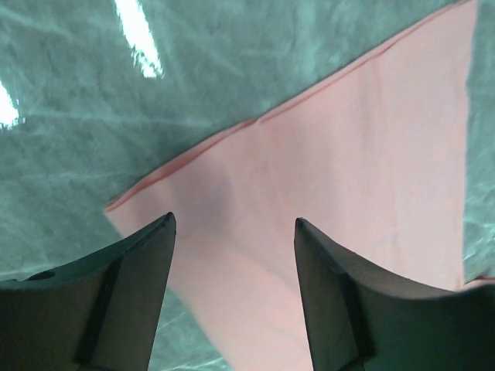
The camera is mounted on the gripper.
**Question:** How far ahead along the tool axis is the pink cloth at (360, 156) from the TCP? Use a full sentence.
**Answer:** Counting only the direction the gripper points, the pink cloth at (360, 156) is ahead of the jaw tips by 11.7 centimetres.

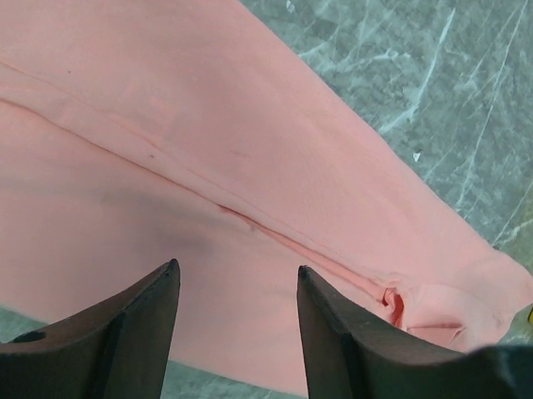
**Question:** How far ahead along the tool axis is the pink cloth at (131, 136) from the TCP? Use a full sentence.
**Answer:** Counting only the direction the gripper points, the pink cloth at (131, 136) is ahead of the jaw tips by 9.3 centimetres.

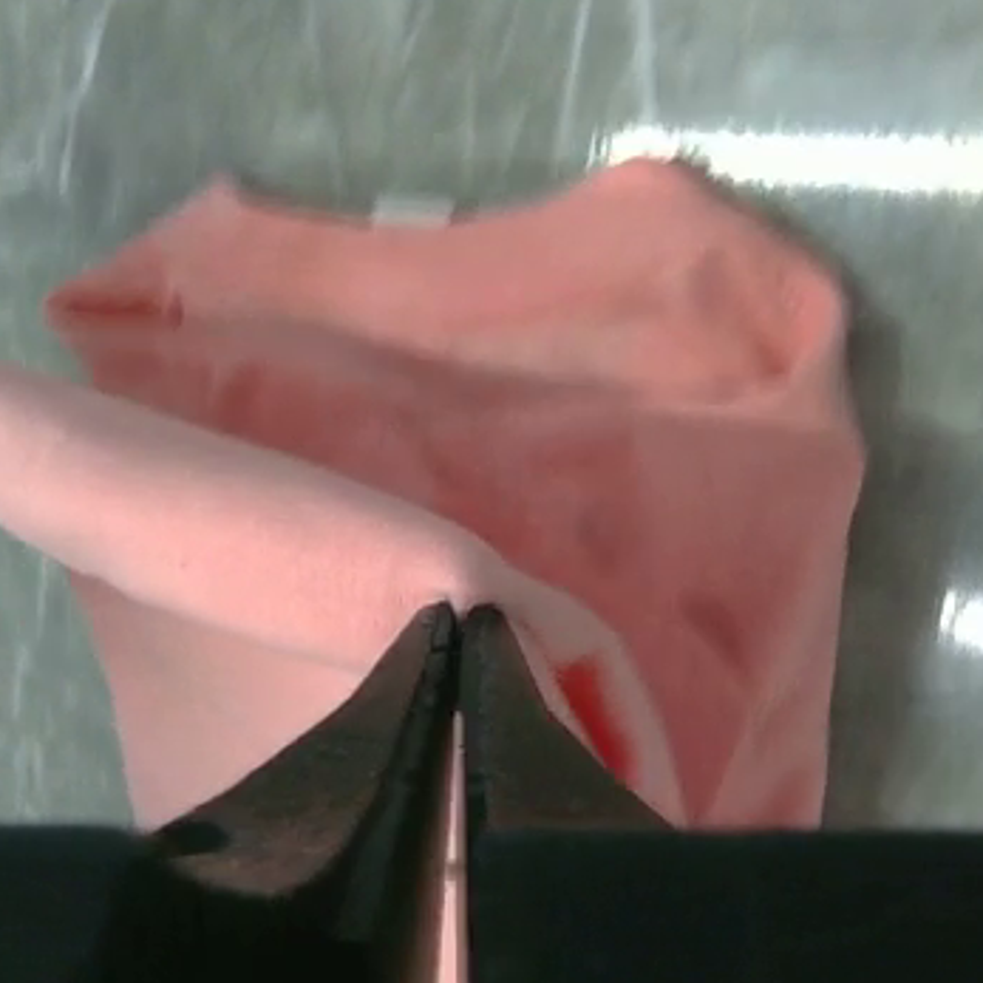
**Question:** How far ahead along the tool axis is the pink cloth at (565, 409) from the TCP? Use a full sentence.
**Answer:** Counting only the direction the gripper points, the pink cloth at (565, 409) is ahead of the jaw tips by 8.4 centimetres.

